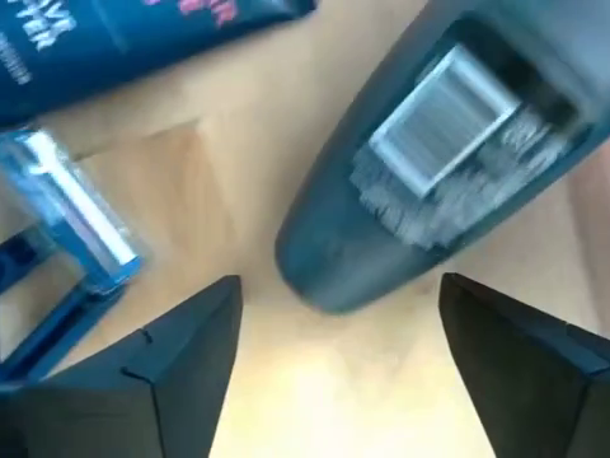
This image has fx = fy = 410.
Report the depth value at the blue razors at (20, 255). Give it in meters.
0.103 meters.

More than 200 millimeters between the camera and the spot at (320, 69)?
No.

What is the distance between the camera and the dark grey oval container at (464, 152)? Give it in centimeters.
7.4 centimeters.

